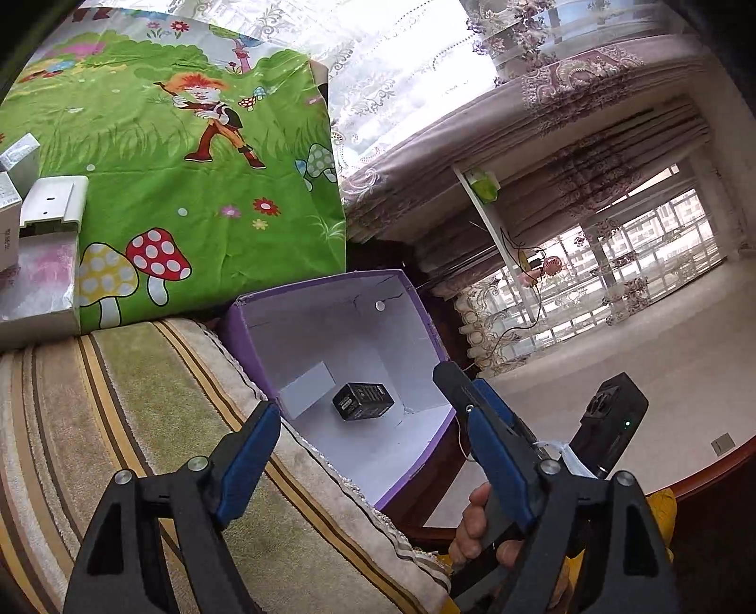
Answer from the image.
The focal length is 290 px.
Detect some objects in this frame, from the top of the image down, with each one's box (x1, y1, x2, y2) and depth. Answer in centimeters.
purple storage box: [217, 270, 454, 509]; 38.8 cm
white rectangular box: [279, 361, 335, 420]; 30.8 cm
small black box: [333, 383, 394, 420]; 38.2 cm

